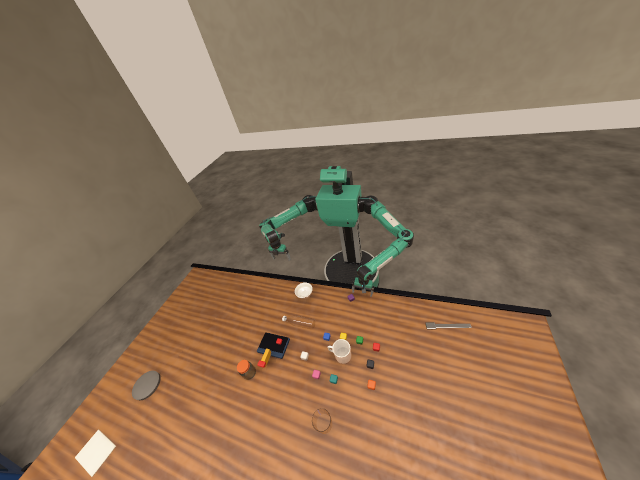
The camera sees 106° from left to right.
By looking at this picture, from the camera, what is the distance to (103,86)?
303.7cm

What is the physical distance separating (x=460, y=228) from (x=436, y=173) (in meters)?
1.40

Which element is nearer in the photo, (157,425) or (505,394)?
(505,394)

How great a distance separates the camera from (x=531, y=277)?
241.0 cm

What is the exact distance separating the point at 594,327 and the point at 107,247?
524.9cm

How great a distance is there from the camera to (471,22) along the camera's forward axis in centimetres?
457.9

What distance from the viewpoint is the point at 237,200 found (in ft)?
15.05

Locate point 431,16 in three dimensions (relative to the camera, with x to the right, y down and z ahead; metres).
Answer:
(2.151, -4.312, 4.673)

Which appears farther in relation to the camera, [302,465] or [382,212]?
[382,212]

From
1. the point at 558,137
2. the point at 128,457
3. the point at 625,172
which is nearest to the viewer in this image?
the point at 128,457

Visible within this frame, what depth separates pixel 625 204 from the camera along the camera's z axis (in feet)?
9.39

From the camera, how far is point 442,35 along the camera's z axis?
481.2 cm

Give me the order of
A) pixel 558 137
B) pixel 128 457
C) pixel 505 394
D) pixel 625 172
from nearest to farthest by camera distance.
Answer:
pixel 505 394 → pixel 128 457 → pixel 625 172 → pixel 558 137

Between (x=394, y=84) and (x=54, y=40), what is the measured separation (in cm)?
565.7

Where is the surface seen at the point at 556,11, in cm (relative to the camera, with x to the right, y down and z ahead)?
(410.6, -396.7, 420.5)

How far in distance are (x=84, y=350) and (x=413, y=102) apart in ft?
23.89

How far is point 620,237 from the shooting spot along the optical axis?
8.388 ft

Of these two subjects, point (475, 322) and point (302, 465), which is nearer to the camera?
point (302, 465)

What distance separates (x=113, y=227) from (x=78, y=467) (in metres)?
2.86

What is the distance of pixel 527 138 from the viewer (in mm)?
4339

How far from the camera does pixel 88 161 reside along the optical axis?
2.95 metres

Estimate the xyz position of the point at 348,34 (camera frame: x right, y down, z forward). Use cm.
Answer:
(61.3, -442.1, 521.1)

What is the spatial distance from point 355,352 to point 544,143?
5.07 meters
